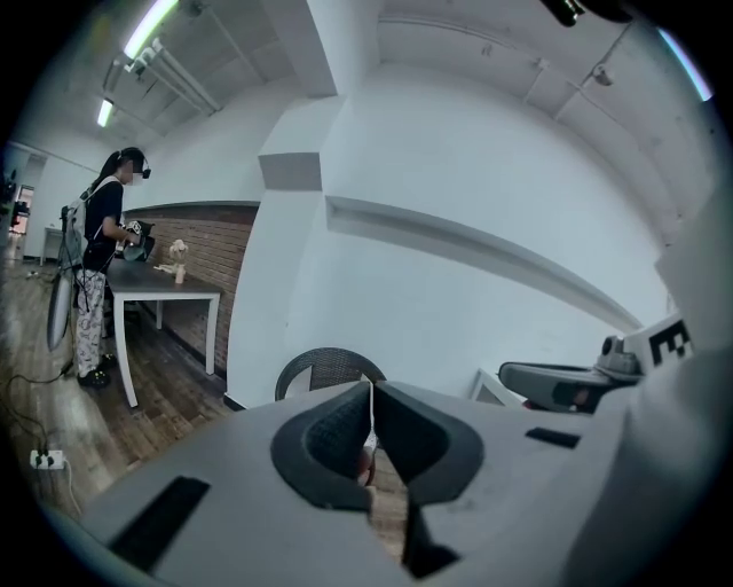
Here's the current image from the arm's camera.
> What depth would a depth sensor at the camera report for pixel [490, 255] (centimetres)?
89.0
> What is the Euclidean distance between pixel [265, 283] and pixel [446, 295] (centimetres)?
100.1
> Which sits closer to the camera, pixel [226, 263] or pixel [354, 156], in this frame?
pixel [354, 156]
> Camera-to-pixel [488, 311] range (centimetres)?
88.8
